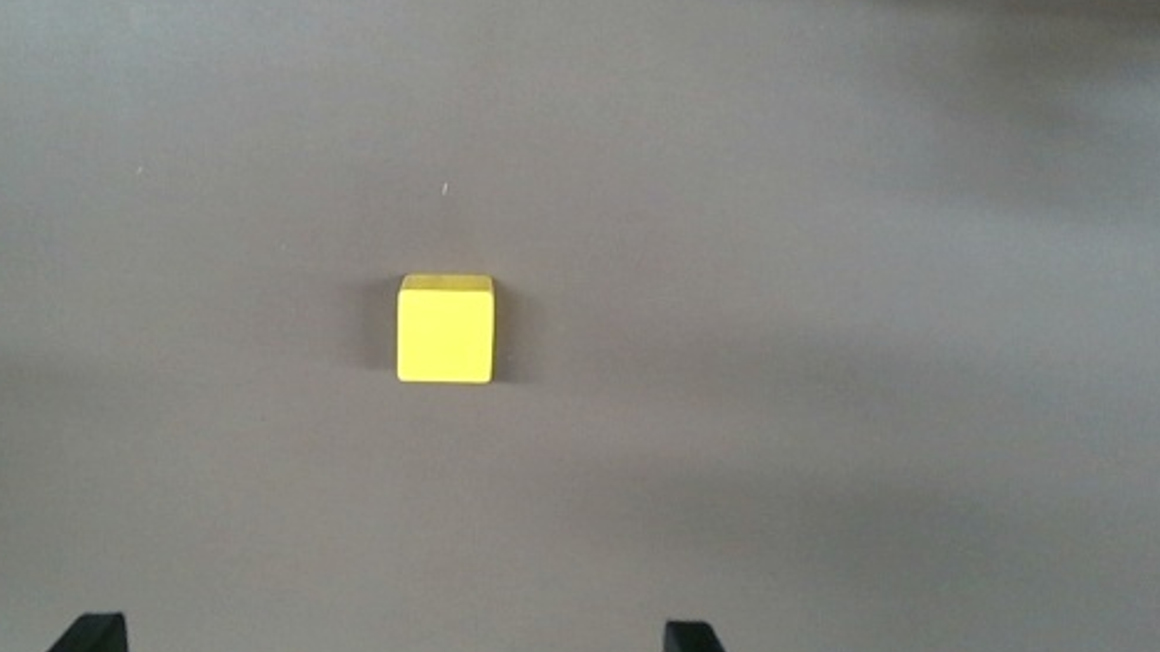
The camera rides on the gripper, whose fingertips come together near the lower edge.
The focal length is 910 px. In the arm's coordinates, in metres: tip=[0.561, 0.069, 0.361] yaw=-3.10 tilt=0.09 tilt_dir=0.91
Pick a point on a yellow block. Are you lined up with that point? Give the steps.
Yellow block: pixel (445, 309)
Going straight down, the gripper lands at: (473, 315)
Error right in the image ~ -0.014 m
Error up in the image ~ 0.004 m
Image right, in the arm's axes = (cos(yaw), sin(yaw)) = (cos(-3.10), sin(-3.10)) = (-0.999, -0.042)
Image up, in the arm's axes = (-sin(yaw), cos(yaw)) = (0.042, -0.999)
Move = error right * image right + error up * image up = -0.014 * (-0.999, -0.042) + 0.004 * (0.042, -0.999) = (0.014, -0.003) m
Target = tip + move = (0.561, 0.069) + (0.014, -0.003) = (0.575, 0.066) m
Distance to move = sqrt(0.014**2 + (-0.003)**2) = 0.014 m
Lined up (within 0.02 m)? 0.014 < 0.02, so yes
